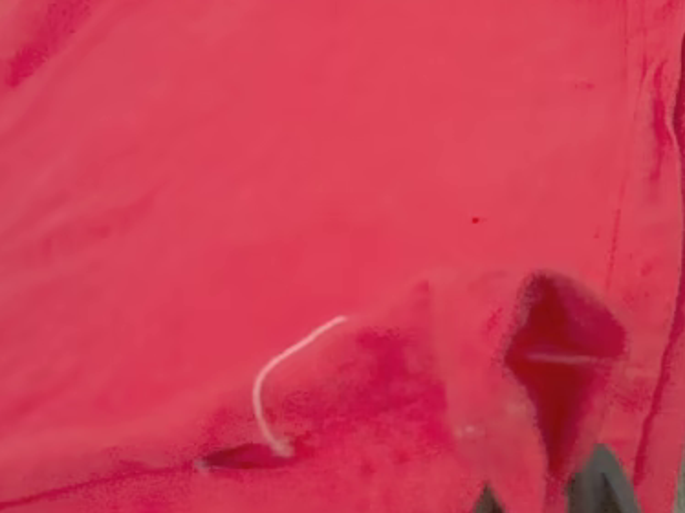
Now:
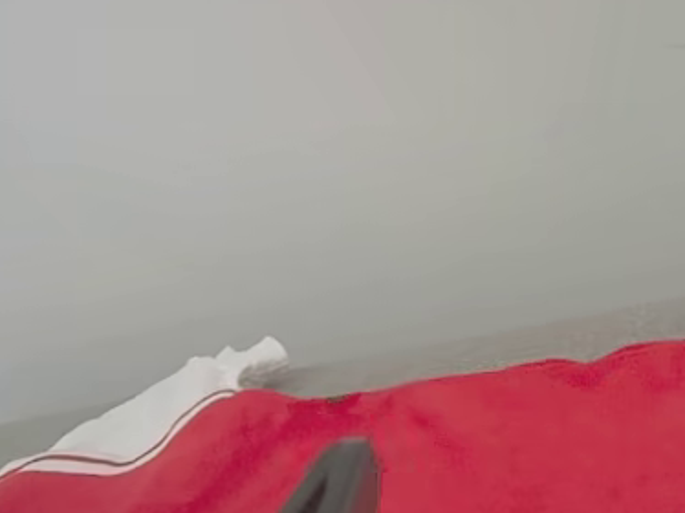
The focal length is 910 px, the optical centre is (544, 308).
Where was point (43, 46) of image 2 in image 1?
out of view
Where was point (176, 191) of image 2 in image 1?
out of view
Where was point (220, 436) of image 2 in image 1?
out of view
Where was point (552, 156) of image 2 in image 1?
out of view
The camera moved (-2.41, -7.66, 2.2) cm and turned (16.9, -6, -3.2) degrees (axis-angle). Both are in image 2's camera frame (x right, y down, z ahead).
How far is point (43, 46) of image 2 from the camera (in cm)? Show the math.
In image 1: out of view, so can't triangulate
Depth ~ 54.0 cm
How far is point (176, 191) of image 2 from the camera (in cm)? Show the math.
In image 1: out of view, so can't triangulate
Depth ~ 60.4 cm
